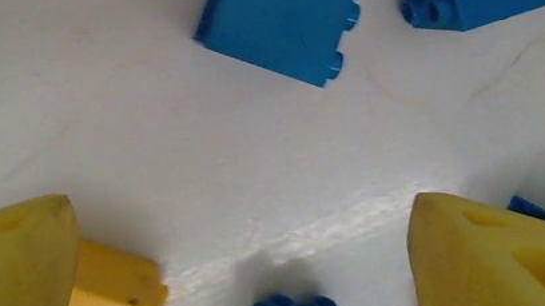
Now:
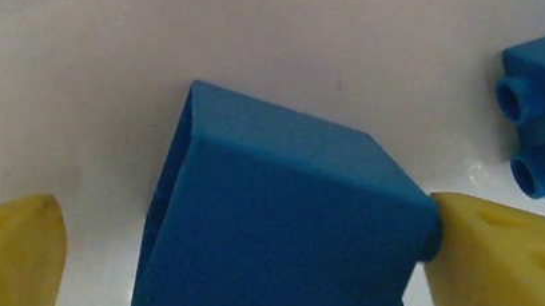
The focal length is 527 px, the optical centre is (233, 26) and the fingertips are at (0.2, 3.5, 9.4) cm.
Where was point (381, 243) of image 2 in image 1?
[325, 16]
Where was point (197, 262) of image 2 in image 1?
[240, 20]
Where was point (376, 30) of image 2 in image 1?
out of view
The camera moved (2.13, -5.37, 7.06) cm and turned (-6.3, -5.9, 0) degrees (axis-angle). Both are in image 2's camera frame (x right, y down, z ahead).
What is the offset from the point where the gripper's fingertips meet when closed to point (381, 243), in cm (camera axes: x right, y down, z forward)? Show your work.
Same point in image 1: (325, 16)
Lens distortion: small
Corrected for the turn = (325, 16) rotated by (6.3, 5.9, 0) degrees = (383, -43)
Shift in y = -43 - 243 = -286 px
Pixels from centre = -43 - 26 = -69 px
Depth = (focal length · move down - pixels from centre · move ahead) / shift = (527 · (-5.37) - (-69) · 7.06) / (-286) = (-2829.99 - (-487.14)) / (-286) = -2342.85 / (-286) = 8.2 cm
Right of the camera = (x - centre x) · depth / focal length = (381 - 233) · 8.2 / 527 = 2.3 cm
Down from the camera = (y - centre y) · depth / focal length = (243 - 26) · 8.2 / 527 = 3.4 cm
From the fingertips = (right, down, depth) - fingertips = (2.3, 3.4, 8.2) - (0.2, 3.5, 9.4) = (2.1, -0.1, -1.2) cm
Between the fingers? maybe
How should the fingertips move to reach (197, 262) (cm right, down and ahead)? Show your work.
Same point in image 1: (240, 20)
Lens distortion: small
Corrected for the turn = (240, 20) rotated by (6.3, 5.9, 0) degrees = (295, -39)
Shift in y = -39 - 262 = -301 px
Pixels from centre = -39 - 26 = -65 px
Depth = (focal length · move down - pixels from centre · move ahead) / shift = (527 · (-5.37) - (-65) · 7.06) / (-301) = (-2829.99 - (-458.9)) / (-301) = -2371.09 / (-301) = 7.9 cm
Right of the camera = (x - centre x) · depth / focal length = (197 - 233) · 7.9 / 527 = -0.5 cm
Down from the camera = (y - centre y) · depth / focal length = (262 - 26) · 7.9 / 527 = 3.5 cm
From the fingertips = (right, down, depth) - fingertips = (-0.5, 3.5, 7.9) - (0.2, 3.5, 9.4) = (-0.7, 0.0, -1.5) cm
Between the fingers? yes
